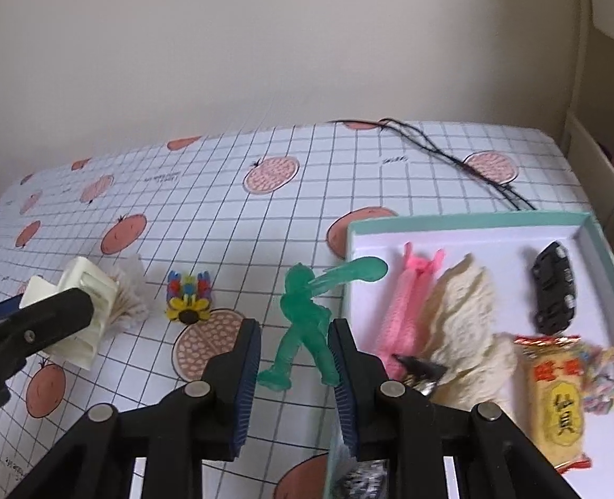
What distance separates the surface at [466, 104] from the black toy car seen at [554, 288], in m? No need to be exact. About 0.35 meters.
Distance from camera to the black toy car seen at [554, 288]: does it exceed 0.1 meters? Yep.
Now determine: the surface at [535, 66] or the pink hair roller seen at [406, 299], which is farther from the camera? Looks like the surface at [535, 66].
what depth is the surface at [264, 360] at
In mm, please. 230 millimeters, roughly.
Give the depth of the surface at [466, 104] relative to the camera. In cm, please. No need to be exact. About 42 centimeters from the camera.
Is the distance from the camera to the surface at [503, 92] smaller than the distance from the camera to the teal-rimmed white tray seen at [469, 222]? Nope.
